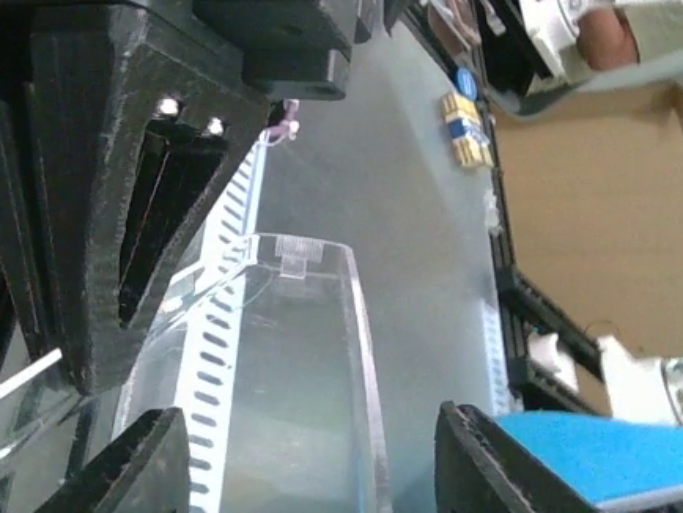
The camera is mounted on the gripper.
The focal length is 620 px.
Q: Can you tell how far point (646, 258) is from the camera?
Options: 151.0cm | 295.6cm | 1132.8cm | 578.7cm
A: 295.6cm
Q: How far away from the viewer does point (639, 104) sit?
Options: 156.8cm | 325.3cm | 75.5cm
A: 325.3cm
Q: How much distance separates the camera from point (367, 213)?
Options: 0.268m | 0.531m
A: 0.531m
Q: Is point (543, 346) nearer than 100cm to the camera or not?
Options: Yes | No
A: Yes
